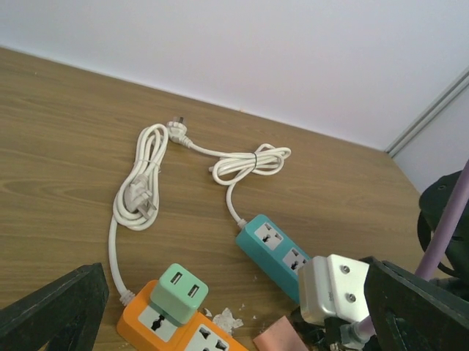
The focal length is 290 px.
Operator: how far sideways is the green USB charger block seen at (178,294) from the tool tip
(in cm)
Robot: I need to move sideways to line up with the green USB charger block seen at (178,294), and the move is 4.6 centimeters to the left.
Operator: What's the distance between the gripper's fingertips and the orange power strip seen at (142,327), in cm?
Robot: Straight-line range from the fingertips to the orange power strip seen at (142,327): 19.5 centimeters.
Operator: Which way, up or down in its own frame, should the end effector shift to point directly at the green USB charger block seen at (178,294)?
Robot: To aim directly at the green USB charger block seen at (178,294), the end effector must shift, in its own frame, down.
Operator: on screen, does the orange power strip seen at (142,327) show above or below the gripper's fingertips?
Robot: The orange power strip seen at (142,327) appears below the gripper's fingertips in the image.
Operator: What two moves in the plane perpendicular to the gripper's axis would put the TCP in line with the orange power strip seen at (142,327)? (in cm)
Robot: The alignment correction needed for the orange power strip seen at (142,327) in the tool frame is 7.9 centimeters to the left and 15.0 centimeters down.
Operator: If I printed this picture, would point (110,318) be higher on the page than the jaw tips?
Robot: No.
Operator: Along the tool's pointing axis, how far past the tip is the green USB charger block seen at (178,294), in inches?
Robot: The forward distance from the fingertips along the tool axis to the green USB charger block seen at (178,294) is 3.9 inches.
